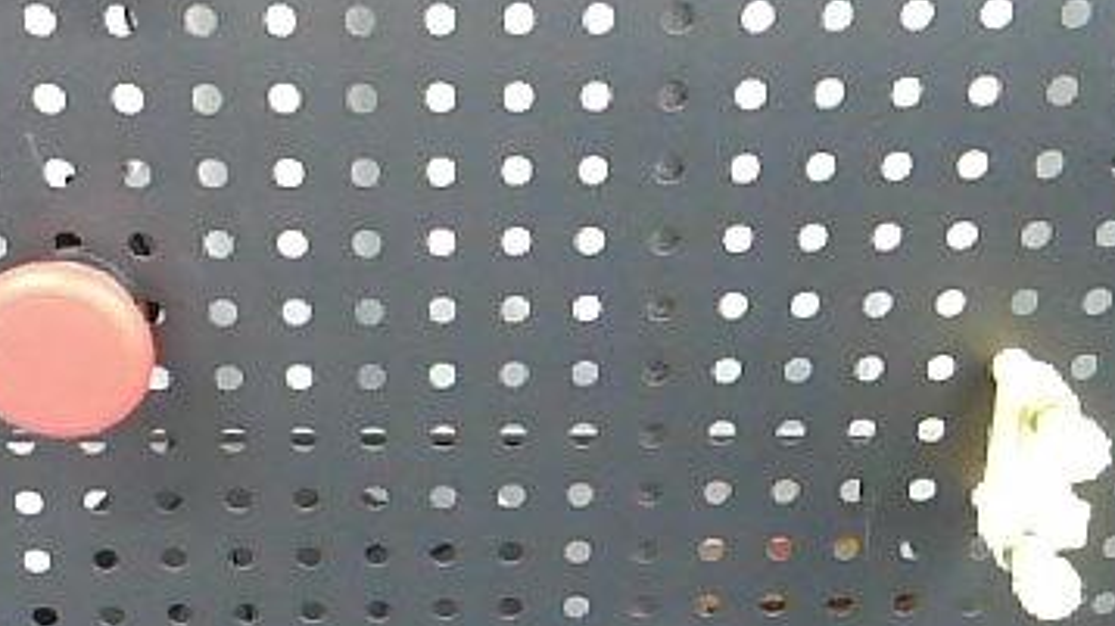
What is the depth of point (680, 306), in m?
0.333
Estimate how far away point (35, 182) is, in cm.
31.7
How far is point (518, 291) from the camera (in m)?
0.331
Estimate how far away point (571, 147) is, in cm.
31.6
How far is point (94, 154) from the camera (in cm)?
31.4
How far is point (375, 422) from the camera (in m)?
0.344
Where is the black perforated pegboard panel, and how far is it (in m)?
(216, 409), 0.342 m
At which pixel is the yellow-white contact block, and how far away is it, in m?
(1044, 446), 0.309 m
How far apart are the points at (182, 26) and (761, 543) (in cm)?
17.5
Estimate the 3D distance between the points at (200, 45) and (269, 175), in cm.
3.0
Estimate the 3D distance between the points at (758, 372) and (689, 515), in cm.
3.9
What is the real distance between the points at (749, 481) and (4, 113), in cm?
18.1
